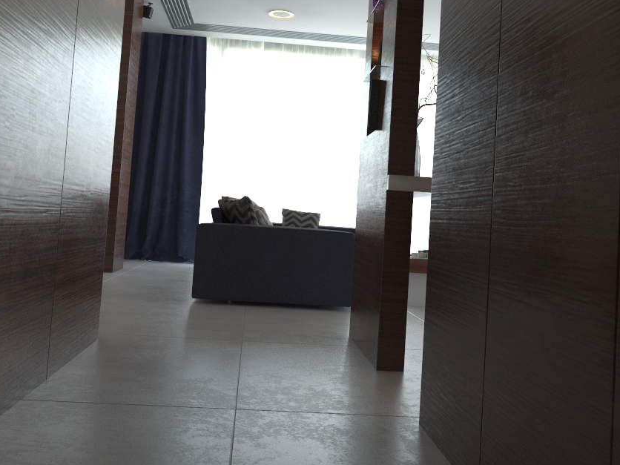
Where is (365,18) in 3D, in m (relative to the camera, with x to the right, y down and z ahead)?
(0.54, -2.08, 6.23)

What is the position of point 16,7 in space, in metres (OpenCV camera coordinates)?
(-0.73, -0.56, 1.59)

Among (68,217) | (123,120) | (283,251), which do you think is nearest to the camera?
(68,217)

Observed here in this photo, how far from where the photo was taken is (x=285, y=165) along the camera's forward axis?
751 cm

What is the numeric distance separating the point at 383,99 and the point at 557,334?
1787 millimetres

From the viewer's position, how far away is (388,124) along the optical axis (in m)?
2.61

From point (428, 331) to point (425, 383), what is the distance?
143 millimetres

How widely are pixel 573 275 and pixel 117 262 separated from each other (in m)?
5.25

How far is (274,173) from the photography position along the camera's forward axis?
7498 mm

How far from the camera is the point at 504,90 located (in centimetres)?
138

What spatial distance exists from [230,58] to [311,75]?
955 mm

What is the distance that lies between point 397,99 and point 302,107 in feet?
16.5

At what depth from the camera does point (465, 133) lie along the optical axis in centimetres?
163

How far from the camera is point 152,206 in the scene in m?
7.24

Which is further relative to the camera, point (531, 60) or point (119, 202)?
point (119, 202)

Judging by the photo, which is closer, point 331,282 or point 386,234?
point 386,234

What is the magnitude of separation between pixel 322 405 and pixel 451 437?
1.71 feet

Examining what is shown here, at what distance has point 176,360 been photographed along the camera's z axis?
2532 millimetres

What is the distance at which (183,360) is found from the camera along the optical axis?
8.29ft

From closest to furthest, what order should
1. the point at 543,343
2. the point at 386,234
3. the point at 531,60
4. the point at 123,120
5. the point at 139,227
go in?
the point at 543,343, the point at 531,60, the point at 386,234, the point at 123,120, the point at 139,227

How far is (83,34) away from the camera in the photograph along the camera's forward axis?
7.21ft

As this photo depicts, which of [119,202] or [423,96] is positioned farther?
[423,96]

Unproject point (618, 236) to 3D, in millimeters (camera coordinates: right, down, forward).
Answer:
(434, 6, 932)
